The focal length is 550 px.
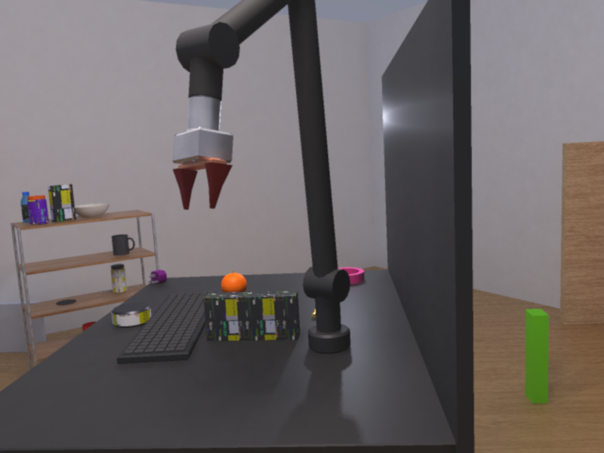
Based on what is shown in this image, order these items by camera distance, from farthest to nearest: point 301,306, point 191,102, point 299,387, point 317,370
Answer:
point 301,306
point 317,370
point 299,387
point 191,102

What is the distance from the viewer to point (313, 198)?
96.2 centimetres

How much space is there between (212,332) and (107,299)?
1.77m

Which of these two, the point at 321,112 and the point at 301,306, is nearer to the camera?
the point at 321,112

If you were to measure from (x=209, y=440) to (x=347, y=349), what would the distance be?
14.32 inches

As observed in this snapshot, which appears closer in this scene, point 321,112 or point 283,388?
point 283,388

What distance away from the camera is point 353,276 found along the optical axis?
148.8 cm

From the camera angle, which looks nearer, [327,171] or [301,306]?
[327,171]

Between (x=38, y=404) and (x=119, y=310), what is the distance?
38.0 centimetres

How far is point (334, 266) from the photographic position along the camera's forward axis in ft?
3.25

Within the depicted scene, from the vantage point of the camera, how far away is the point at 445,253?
27.33 inches

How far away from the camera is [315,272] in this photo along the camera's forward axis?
3.265 ft

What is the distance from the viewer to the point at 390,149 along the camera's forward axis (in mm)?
1385

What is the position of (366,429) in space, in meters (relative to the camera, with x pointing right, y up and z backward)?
(0.085, -0.267, -0.725)

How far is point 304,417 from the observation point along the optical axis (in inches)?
30.18

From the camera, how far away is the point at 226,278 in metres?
1.40

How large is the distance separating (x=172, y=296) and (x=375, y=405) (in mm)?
745

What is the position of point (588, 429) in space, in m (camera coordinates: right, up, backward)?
(1.261, -0.892, -2.424)

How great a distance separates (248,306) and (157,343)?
0.609 feet

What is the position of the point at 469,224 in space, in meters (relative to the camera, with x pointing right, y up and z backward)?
(0.192, 0.002, -0.631)

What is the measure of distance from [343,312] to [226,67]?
2.181 ft

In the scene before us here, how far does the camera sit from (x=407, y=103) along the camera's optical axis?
1.01 metres

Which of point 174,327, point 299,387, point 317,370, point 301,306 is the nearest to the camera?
point 299,387
